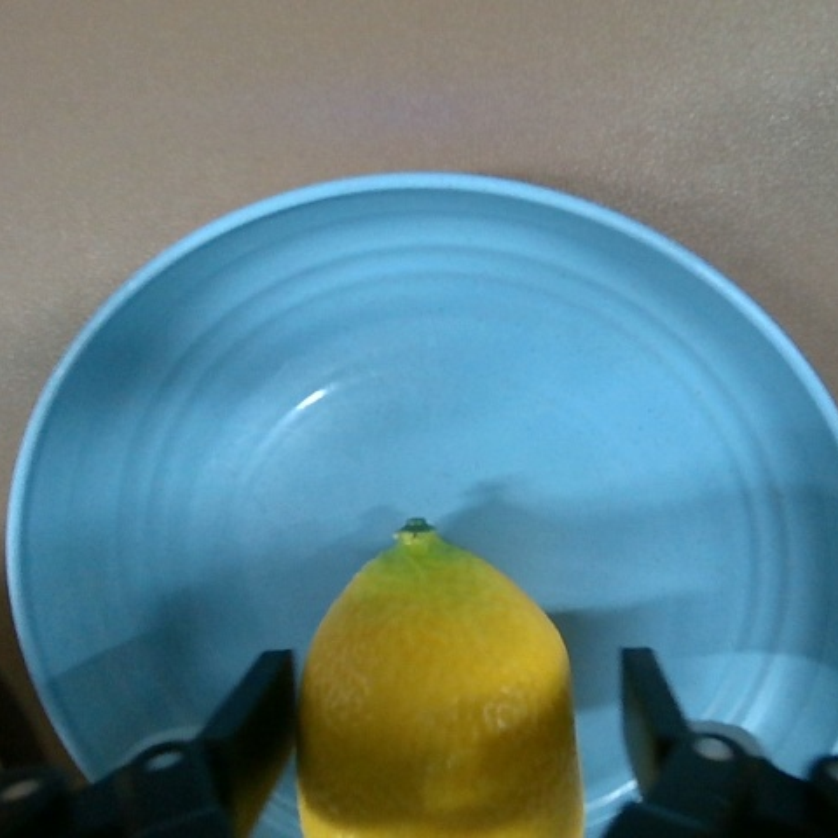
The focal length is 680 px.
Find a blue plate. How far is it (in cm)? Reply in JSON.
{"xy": [486, 357], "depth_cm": 15.1}
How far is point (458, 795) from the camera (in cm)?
11.6
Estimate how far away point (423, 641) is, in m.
0.128
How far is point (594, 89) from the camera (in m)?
0.144
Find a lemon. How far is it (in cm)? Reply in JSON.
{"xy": [435, 702], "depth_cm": 12.2}
